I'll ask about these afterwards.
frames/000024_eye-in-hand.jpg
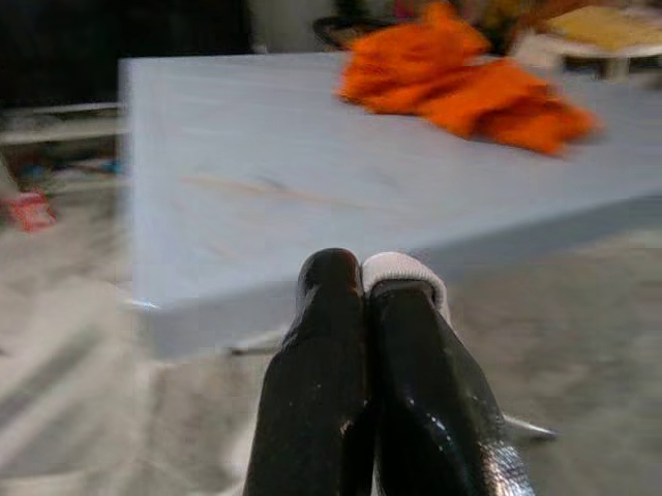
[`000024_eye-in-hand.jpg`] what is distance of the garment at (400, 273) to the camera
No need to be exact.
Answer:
Approximately 85 millimeters.
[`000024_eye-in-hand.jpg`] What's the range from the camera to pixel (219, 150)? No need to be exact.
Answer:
Approximately 417 millimeters.
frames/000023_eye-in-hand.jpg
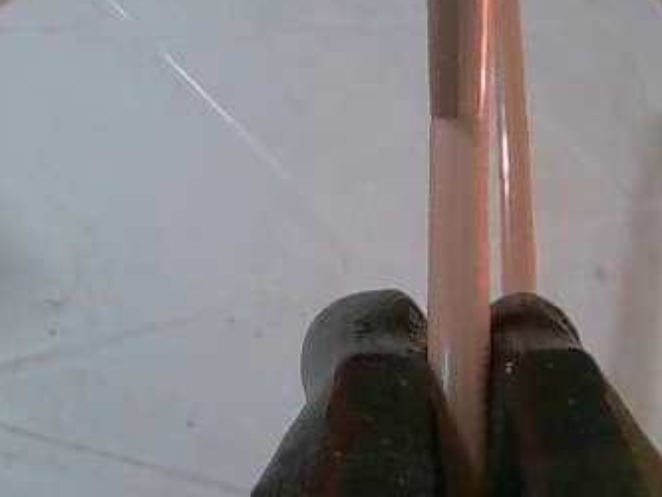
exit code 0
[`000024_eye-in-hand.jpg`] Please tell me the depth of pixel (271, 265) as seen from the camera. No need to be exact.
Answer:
Approximately 258 millimeters.
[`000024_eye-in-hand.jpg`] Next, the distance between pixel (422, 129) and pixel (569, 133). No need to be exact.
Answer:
Approximately 154 millimeters.
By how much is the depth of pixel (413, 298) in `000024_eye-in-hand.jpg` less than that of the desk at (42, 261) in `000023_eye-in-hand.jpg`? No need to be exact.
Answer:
96 millimeters.
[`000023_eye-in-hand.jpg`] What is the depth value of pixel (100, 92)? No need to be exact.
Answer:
Approximately 218 millimeters.
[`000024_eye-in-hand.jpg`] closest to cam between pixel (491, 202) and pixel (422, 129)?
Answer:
Pixel (491, 202).
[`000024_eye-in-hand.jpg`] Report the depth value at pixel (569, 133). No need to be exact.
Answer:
Approximately 450 millimeters.
